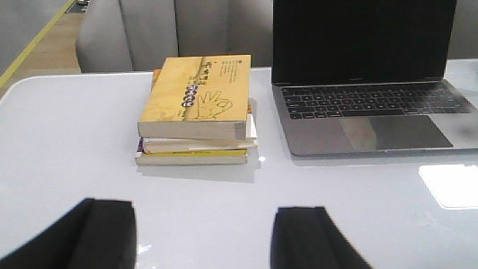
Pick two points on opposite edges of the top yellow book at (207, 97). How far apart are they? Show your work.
True size ≈ 14.4 cm
Opposite edges: (149, 97), (247, 97)
Size in pixels = 247 - 149 = 98 px
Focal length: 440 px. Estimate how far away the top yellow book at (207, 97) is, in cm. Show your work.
Distance = focal length * true size / size in pixels = 440 * 14.4 / 98 = 64.7 cm
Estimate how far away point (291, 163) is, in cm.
60.5
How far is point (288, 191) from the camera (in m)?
0.558
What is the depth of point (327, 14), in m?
0.733
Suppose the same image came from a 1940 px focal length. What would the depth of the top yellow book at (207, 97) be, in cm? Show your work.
Distance = focal length * true size / size in pixels = 1940 * 14.4 / 98 = 285.1 cm
